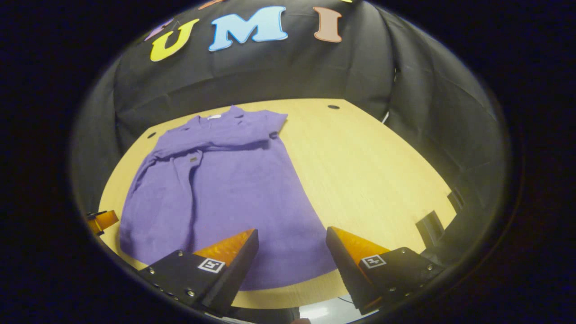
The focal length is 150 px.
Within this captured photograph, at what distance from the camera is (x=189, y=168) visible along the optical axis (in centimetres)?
23.3

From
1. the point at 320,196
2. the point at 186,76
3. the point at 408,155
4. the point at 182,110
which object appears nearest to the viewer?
the point at 320,196

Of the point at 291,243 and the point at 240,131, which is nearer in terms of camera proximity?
the point at 291,243

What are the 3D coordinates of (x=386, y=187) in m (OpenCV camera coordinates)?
(0.189, 0.047, 0.232)

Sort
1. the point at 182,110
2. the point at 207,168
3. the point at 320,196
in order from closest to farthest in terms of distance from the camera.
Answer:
1. the point at 320,196
2. the point at 207,168
3. the point at 182,110

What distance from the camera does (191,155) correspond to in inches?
10.85

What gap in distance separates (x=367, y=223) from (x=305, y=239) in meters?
0.100

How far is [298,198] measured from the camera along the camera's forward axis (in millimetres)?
214

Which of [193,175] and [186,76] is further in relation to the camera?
[186,76]

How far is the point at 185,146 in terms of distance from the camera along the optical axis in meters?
0.274

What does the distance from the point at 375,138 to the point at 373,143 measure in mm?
38

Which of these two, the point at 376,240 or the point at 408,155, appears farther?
the point at 408,155

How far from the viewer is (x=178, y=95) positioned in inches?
18.92

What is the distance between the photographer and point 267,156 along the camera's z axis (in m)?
0.289

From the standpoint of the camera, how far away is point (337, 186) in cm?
24.0

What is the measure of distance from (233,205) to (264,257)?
0.098 m

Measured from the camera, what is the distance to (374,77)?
1.641 feet

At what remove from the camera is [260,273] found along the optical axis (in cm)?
12.4

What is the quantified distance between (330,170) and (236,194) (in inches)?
7.01

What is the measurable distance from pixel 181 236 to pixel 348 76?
0.881 meters

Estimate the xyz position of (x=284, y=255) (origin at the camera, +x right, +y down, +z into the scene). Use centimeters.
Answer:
(-0.5, 12.3, 14.5)

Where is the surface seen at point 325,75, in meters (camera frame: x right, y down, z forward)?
(0.178, -0.496, 0.559)

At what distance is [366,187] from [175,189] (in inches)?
13.74
